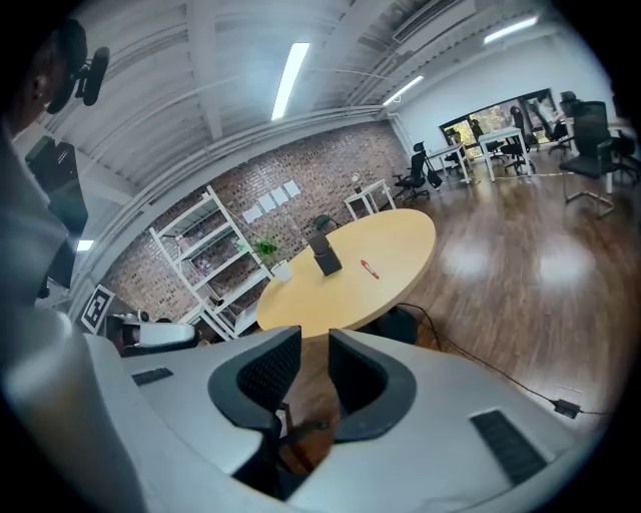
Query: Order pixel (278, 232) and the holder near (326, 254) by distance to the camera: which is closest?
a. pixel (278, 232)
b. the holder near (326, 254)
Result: b
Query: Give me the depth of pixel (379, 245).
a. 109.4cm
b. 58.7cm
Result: b
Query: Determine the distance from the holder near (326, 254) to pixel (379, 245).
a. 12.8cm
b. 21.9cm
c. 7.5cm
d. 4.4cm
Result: b
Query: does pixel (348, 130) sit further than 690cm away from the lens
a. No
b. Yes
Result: a
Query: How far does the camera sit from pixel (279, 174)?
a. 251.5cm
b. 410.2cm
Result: a
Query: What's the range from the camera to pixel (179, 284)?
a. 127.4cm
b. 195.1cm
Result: b
